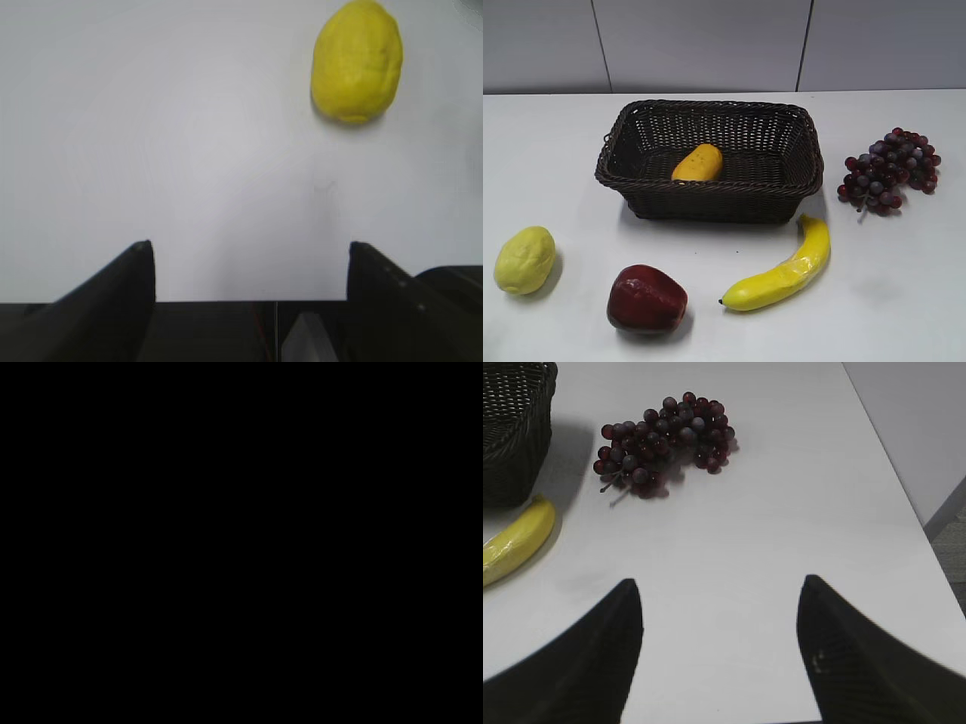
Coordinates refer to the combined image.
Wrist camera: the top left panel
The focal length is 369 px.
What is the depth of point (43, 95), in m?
0.316
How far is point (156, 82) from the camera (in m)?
0.308
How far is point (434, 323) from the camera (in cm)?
7.4
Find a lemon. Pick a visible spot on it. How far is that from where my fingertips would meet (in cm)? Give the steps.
Where the fingertips would meet: at (250, 270), depth ≈ 12.0 cm
Lemon: at (356, 61), depth ≈ 22.8 cm
Forward = object depth - fingertip depth = 22.8 - 12.0 = 10.8 cm
Right of the fingertips ≈ 6.7 cm
Down from the fingertips ≈ -9.9 cm
Total distance = sqrt(forward^2 + right^2 + down^2) = sqrt(10.8^2 + 6.7^2 + (-9.9)^2) = 16.1 cm
